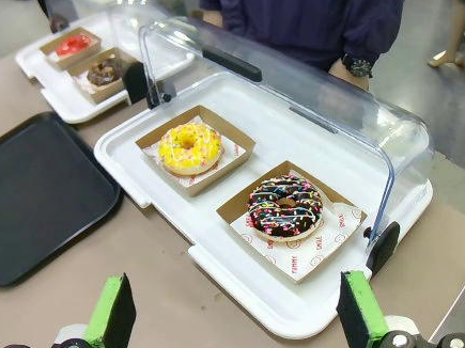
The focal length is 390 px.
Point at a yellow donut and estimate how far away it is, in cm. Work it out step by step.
Location: (189, 149)
Edge pixels: (160, 155), (221, 143)
Apparent size = sqrt((221 - 160)^2 + (155 - 143)^2) = 62 px
Physical size ≈ 9.2 cm
Depth = focal length * physical size / apparent size = 390 * 9.2 / 62 = 57.9 cm
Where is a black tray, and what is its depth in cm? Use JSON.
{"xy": [35, 190], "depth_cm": 55.8}
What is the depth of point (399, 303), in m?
0.409
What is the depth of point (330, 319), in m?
0.377
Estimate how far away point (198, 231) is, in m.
0.493
